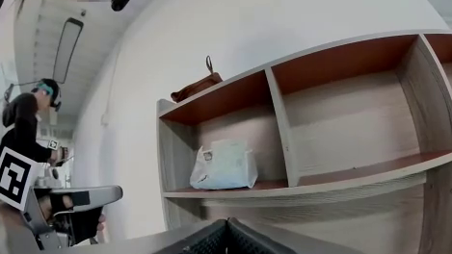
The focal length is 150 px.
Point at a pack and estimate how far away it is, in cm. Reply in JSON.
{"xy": [222, 165], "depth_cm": 27.9}
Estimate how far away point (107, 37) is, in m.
1.323
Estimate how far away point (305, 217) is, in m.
0.296
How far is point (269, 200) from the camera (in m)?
0.345
